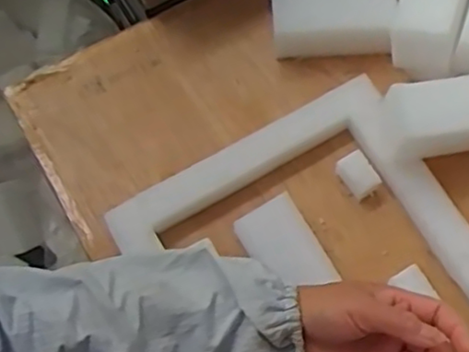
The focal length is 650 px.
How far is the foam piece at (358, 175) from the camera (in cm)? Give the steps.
Edges: (344, 156), (371, 194)
True size ≈ 4.0 cm
Size in the image = √((371 − 344)² + (194 − 156)²) = 47 px
Depth = focal length × true size ÷ size in the image = 650 × 4.0 ÷ 47 = 55.3 cm
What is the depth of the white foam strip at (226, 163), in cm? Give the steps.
Edges: (116, 244), (377, 90)
True size ≈ 26.3 cm
Size in the image = √((377 − 116)² + (244 − 90)²) = 303 px
Depth = focal length × true size ÷ size in the image = 650 × 26.3 ÷ 303 = 56.4 cm
